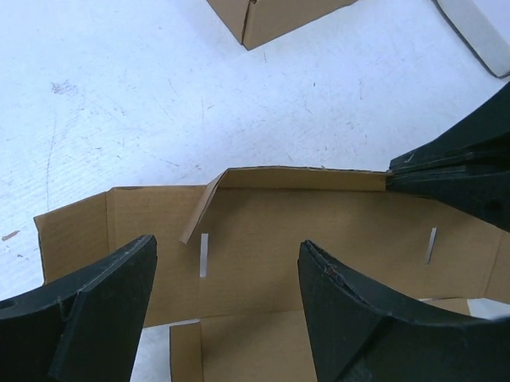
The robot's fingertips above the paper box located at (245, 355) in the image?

yes

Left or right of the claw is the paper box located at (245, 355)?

right

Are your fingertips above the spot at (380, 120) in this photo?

no

